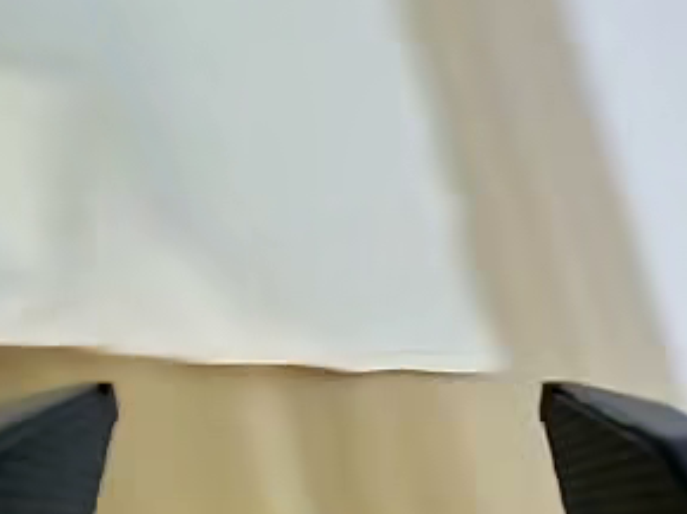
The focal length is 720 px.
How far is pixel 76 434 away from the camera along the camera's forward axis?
0.270 feet

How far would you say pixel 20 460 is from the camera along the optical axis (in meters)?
0.07

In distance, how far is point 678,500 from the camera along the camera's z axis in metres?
0.07

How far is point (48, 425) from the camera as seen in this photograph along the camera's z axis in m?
0.07
